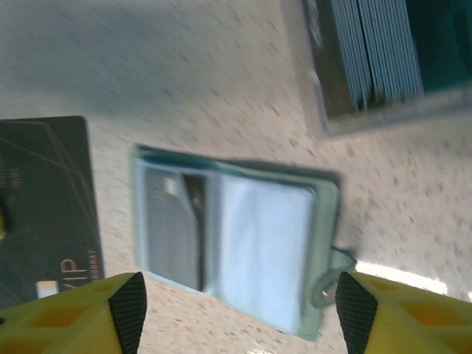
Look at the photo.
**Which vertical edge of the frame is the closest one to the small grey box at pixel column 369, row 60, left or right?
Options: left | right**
right

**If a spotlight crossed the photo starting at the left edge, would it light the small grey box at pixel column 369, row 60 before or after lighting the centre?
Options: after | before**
after

